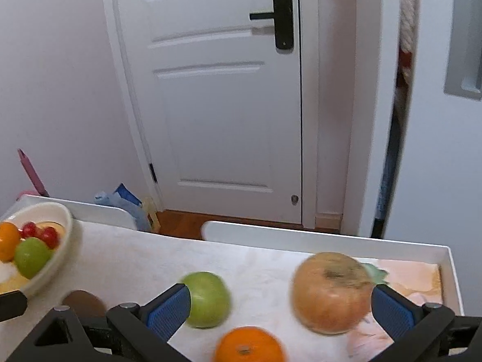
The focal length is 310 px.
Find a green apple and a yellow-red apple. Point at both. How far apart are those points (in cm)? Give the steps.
Green apple: at (209, 299), depth ≈ 25.0 cm
Yellow-red apple: at (330, 291), depth ≈ 22.8 cm
Difference across the image ≈ 10.0 cm
Depth difference = 25.0 - 22.8 = 2.2 cm
Total distance = √(difference across the image² + depth difference²) = √(10.0² + 2.2²) = 10.2 cm
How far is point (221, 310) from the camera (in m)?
0.257
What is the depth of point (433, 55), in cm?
23.6
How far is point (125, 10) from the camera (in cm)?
93.1
